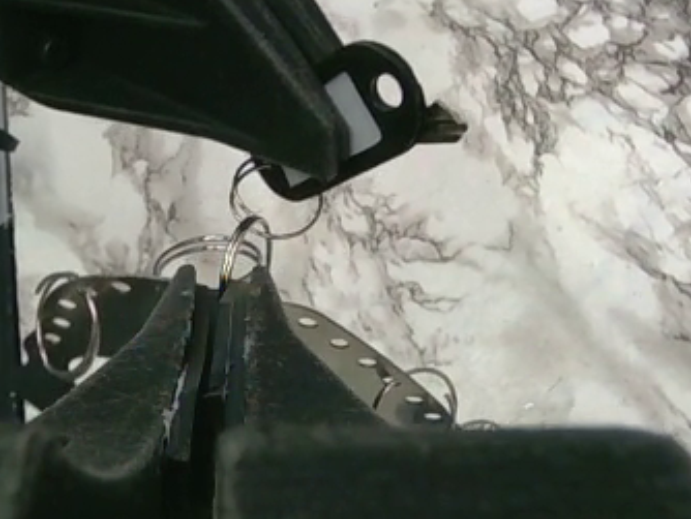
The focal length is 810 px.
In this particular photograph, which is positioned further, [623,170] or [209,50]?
[623,170]

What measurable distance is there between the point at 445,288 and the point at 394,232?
0.145ft

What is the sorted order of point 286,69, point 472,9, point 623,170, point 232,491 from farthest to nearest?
1. point 472,9
2. point 623,170
3. point 286,69
4. point 232,491

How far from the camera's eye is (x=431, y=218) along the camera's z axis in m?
0.410

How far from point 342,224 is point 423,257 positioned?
0.164 feet

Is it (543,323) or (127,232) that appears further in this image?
(127,232)

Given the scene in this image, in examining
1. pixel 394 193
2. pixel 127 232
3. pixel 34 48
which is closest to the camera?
pixel 34 48

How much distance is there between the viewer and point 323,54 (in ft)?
0.485

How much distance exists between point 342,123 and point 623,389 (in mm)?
227

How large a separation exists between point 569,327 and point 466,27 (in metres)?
0.219

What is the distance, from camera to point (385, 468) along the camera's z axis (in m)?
0.033

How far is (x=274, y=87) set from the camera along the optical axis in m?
0.146

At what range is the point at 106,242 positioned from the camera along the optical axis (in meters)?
0.463

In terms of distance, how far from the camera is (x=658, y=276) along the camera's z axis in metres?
0.359

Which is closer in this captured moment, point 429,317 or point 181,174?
point 429,317

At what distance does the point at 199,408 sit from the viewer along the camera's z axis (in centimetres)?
8.4

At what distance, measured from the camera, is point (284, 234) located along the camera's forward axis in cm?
43.0

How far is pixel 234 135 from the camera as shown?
0.518ft

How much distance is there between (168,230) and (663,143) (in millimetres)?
261

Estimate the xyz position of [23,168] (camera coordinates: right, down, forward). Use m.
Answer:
(-0.219, -0.061, 0.530)

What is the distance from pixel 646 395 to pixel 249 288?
244mm

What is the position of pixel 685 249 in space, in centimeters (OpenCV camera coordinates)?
(14.5, -0.5, 36.3)

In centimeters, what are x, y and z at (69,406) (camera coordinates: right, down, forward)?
(-2.9, 1.5, 8.3)
